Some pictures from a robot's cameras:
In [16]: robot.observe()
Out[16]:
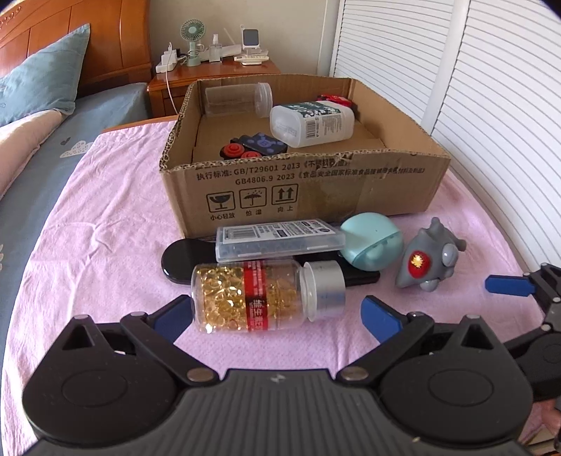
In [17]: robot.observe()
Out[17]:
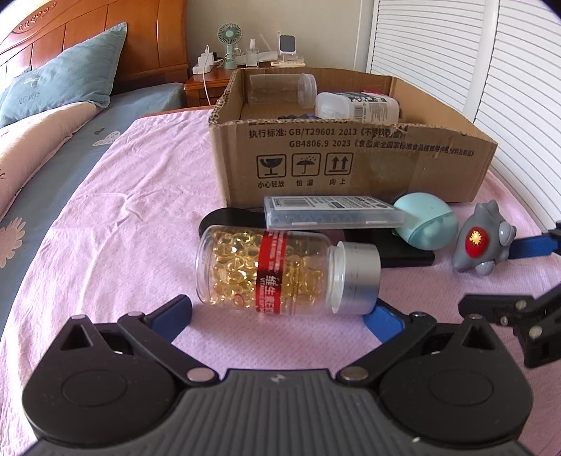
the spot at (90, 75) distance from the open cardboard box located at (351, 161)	99.7 centimeters
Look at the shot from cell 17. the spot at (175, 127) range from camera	34.0 centimeters
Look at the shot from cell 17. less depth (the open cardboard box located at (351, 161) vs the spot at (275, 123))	The spot at (275, 123)
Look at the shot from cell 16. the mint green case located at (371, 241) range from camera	19.2 centimeters
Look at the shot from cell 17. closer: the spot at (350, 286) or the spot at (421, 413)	The spot at (421, 413)
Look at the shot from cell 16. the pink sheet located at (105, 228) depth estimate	22.4 centimeters
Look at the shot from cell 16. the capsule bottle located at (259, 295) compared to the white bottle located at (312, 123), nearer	The capsule bottle
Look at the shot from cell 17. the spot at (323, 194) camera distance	20.0 centimeters
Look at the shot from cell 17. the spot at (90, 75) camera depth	62.3 centimeters
